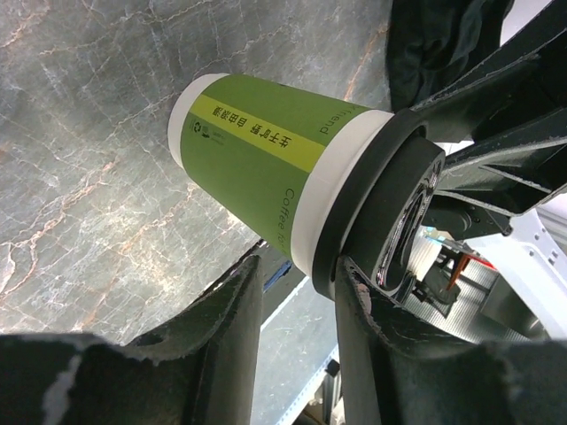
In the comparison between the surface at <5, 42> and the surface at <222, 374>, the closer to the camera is the surface at <222, 374>.
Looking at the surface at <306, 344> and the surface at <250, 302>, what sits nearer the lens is the surface at <250, 302>.
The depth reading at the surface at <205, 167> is 18.1 cm.
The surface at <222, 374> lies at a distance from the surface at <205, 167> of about 12.5 cm.
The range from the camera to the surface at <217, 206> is 26.3 cm.
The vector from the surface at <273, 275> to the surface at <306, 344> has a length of 24.2 cm.
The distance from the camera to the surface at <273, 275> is 37.7 cm.
